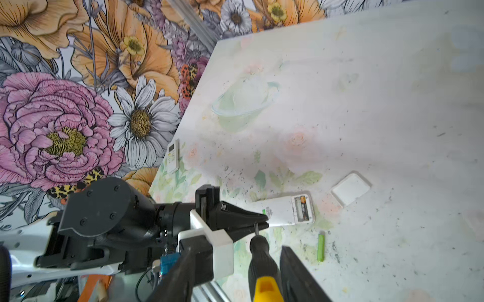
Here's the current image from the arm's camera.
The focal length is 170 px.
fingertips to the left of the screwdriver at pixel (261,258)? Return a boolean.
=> true
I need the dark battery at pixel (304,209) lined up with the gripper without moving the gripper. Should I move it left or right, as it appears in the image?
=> left
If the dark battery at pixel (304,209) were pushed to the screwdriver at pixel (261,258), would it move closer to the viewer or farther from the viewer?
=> closer
